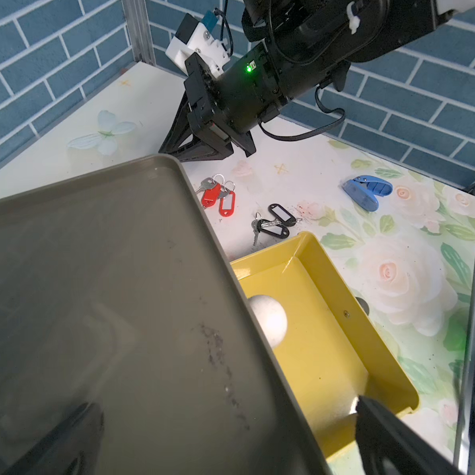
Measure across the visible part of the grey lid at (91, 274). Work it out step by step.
True size ≈ 11.8 cm
Endpoints: (91, 174), (91, 443)
Apparent size = 443 - 174 = 269 px
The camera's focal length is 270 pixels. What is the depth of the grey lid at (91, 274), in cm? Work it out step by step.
Distance from the camera = focal length * true size / apparent size = 270 * 11.8 / 269 = 11.8 cm
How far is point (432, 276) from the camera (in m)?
0.373
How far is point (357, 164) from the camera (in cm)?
46.2
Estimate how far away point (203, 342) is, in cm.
11.4
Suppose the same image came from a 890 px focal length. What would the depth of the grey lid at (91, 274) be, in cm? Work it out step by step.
Distance from the camera = focal length * true size / apparent size = 890 * 11.8 / 269 = 39.0 cm
